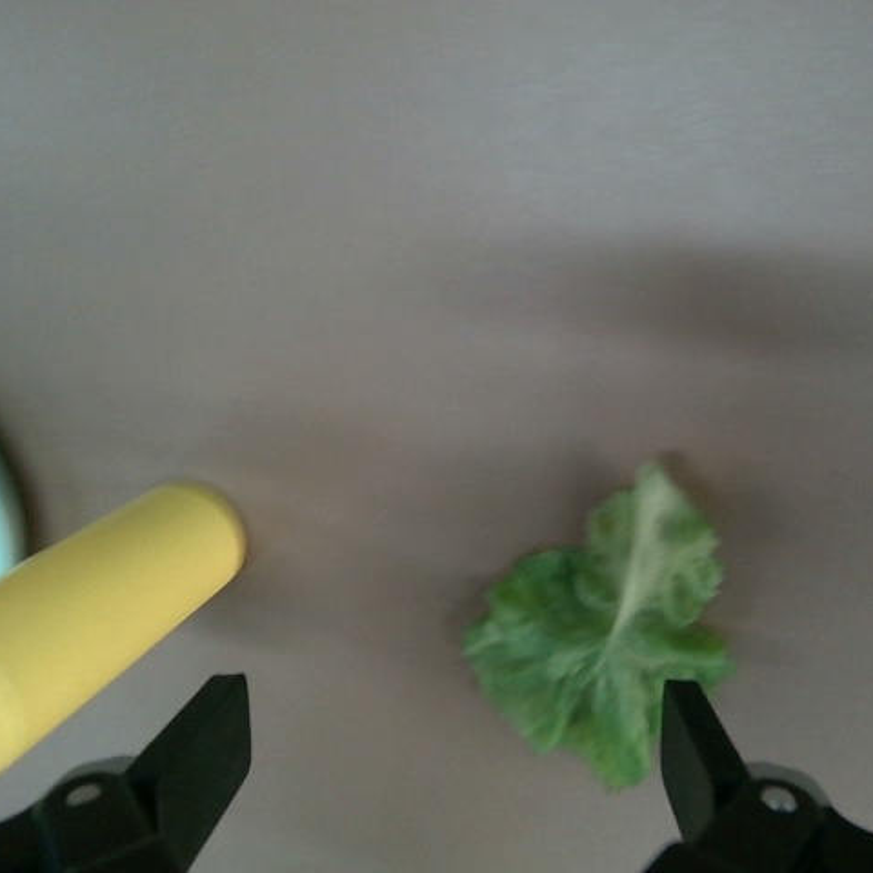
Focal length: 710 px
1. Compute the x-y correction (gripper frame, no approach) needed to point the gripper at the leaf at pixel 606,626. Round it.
It's 6 centimetres to the right and 4 centimetres down in the gripper's frame.
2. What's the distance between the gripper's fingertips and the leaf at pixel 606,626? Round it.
About 17 centimetres straight-line.
